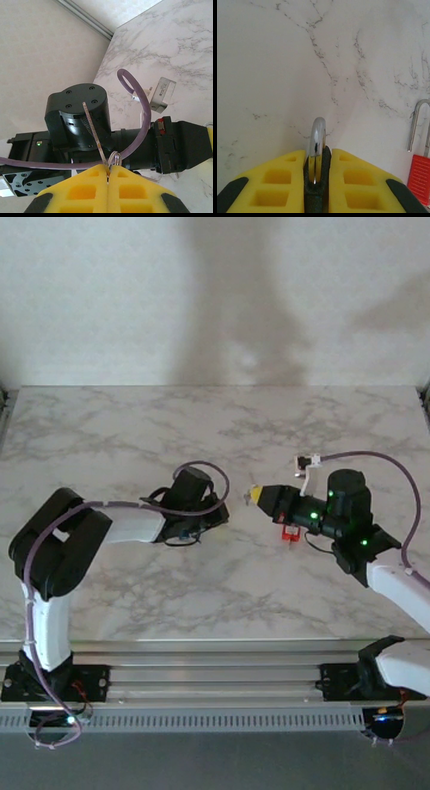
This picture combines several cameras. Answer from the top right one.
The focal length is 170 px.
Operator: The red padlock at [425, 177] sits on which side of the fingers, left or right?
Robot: right
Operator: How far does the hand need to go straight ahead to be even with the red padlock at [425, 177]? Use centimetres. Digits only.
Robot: 5
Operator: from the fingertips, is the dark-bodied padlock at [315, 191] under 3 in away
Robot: Yes.
